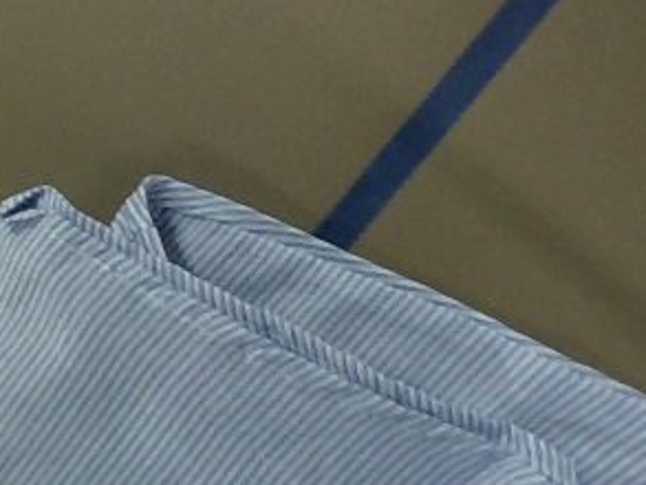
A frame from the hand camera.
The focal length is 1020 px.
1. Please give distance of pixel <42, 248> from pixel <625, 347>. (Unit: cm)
14.9 centimetres
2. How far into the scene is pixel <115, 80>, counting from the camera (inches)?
10.5 inches
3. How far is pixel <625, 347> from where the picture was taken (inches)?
10.0 inches
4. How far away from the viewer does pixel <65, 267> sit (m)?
0.267 metres
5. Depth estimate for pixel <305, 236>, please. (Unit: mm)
255 millimetres
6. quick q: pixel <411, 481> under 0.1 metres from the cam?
no
